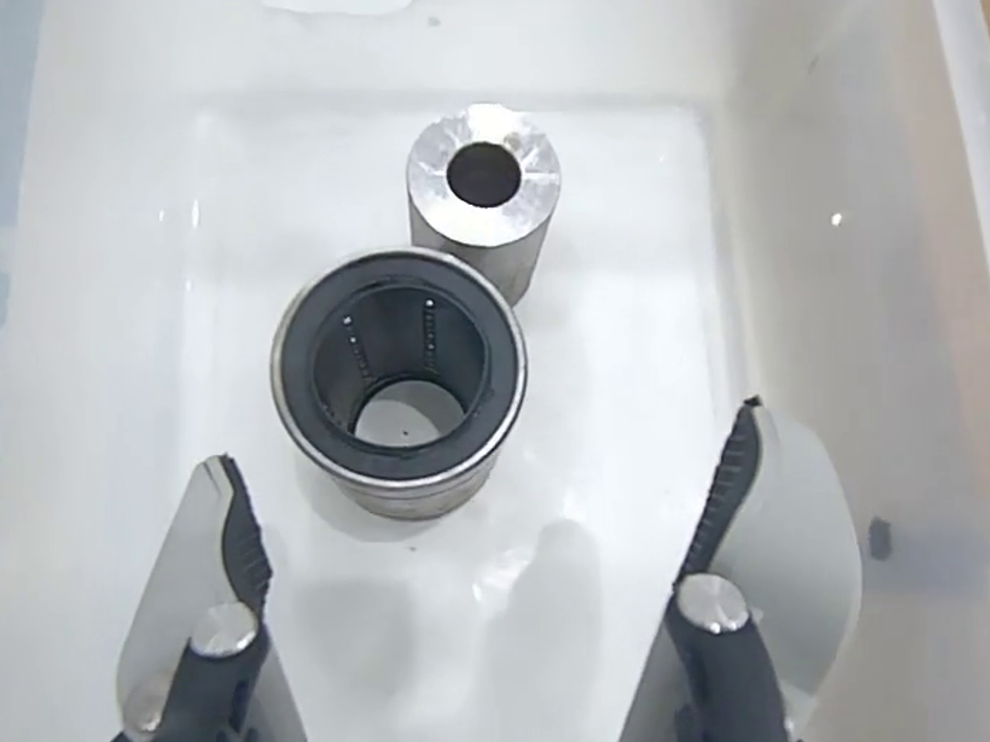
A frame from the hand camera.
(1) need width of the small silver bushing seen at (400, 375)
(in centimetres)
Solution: Probably around 5.2 centimetres.
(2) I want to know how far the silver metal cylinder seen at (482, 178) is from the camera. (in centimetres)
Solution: Its depth is about 17.0 centimetres.
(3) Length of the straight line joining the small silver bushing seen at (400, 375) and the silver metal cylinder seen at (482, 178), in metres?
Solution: It comes to 0.059 metres.
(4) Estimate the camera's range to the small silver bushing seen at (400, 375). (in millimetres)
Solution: Close to 195 millimetres.
